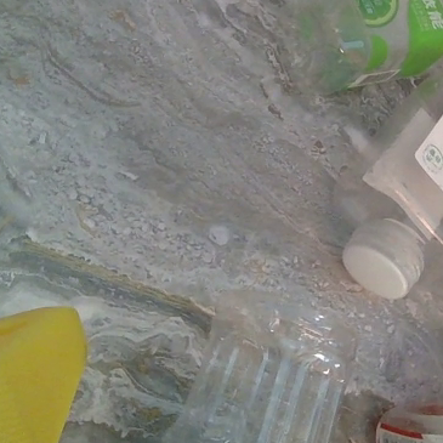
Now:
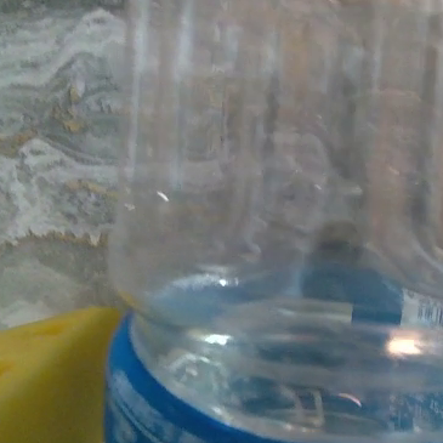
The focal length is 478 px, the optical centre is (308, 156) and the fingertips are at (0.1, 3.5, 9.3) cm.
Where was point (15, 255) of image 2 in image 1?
[76, 431]
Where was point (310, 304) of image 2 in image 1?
out of view
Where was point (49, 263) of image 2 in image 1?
[92, 441]
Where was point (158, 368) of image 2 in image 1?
out of view
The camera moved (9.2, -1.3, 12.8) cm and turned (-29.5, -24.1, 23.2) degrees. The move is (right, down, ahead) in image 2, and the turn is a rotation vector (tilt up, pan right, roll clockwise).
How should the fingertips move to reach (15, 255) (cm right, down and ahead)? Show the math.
In image 1: (76, 431)
Lens distortion: small
With the camera's turn undone = (76, 431) rotated by (29.5, 24.1, -23.2) degrees = (363, 171)
Disparity in x = 363 - 15 = 348 px
Pixels from centre = 363 - 308 = 55 px
Depth = (focal length × move right - pixels from centre × move ahead) / disparity = (478 × 9.2 - 55 × 12.8) / 348 = (4397.6 - 704) / 348 = 3693.6 / 348 = 10.6 cm
Right of the camera = (x - centre x) × depth / focal length = (15 - 308) × 10.6 / 478 = -6.5 cm
Down from the camera = (y - centre y) × depth / focal length = (255 - 156) × 10.6 / 478 = 2.2 cm
Offset = (right, down, depth) - fingertips = (-6.5, 2.2, 10.6) - (0.1, 3.5, 9.3) = (-6.6, -1.3, 1.3) cm
Between the fingers? no
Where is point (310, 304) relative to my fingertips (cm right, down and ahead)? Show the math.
In image 1: out of view, so can't triangulate
Depth by eye ≈ 9.5 cm
Right of the camera = (x - centre x) × depth / focal length = (310 - 308) × 9.5 / 478 = 0.0 cm
Down from the camera = (y - centre y) × depth / focal length = (304 - 156) × 9.5 / 478 = 2.9 cm
Offset = (right, down, depth) - fingertips = (0.0, 2.9, 9.5) - (0.1, 3.5, 9.3) = (-0.1, -0.6, 0.2) cm
Between the fingers? yes
